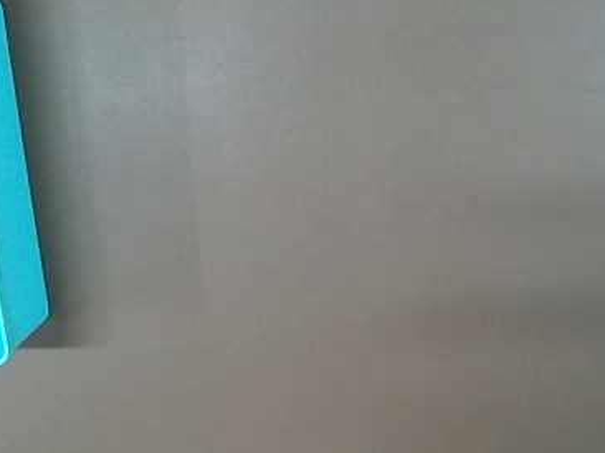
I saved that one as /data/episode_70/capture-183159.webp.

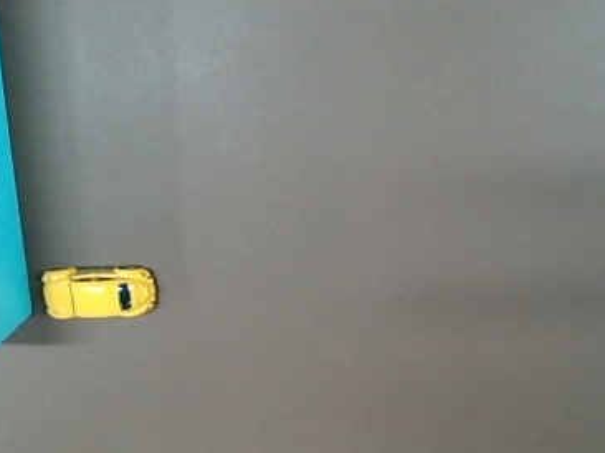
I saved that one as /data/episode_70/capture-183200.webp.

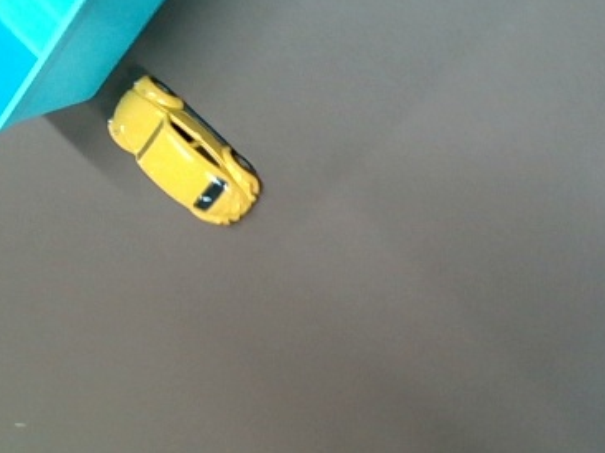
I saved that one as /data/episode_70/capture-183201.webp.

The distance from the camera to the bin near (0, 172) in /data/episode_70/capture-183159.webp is 56.4 cm.
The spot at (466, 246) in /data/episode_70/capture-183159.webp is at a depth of 59.7 cm.
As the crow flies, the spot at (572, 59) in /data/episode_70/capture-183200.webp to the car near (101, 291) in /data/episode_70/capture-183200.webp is 45.9 cm.
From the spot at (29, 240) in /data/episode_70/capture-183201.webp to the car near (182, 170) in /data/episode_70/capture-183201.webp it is 15.7 cm.
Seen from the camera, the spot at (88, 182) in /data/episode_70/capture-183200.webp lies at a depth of 60.1 cm.
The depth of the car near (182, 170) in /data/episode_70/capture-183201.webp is 40.1 cm.
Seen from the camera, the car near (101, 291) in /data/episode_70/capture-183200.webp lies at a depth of 58.7 cm.
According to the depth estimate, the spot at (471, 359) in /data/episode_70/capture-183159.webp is 61.3 cm from the camera.
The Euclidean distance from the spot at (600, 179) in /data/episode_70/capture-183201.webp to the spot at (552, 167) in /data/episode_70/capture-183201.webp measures 2.8 cm.
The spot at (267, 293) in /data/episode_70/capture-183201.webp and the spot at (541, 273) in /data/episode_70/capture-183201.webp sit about 18.1 cm from each other.
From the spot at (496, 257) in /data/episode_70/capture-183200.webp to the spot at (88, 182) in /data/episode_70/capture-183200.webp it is 38.2 cm.
